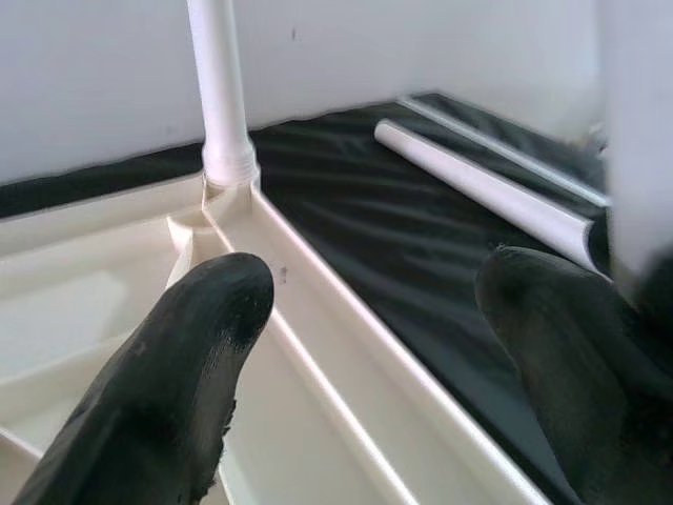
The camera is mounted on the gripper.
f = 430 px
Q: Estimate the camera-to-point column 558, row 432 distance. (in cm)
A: 7.0
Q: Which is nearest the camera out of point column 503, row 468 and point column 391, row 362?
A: point column 503, row 468
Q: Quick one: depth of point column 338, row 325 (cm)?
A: 30.8
